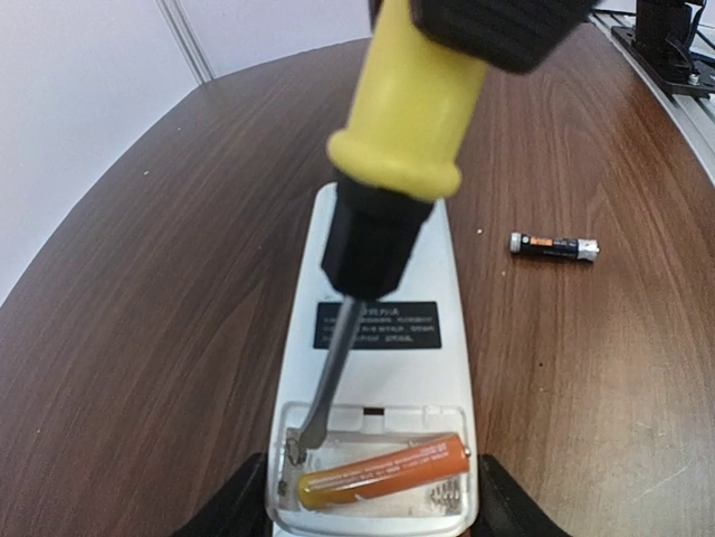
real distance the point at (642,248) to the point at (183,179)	14.9 inches
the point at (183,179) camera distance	13.3 inches
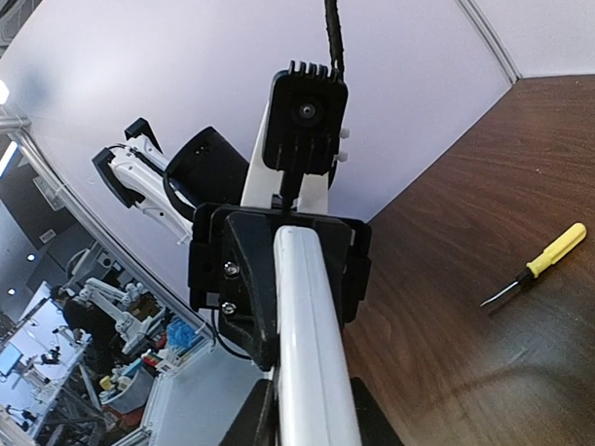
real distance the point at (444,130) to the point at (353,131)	8.8 inches
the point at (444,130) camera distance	27.4 inches
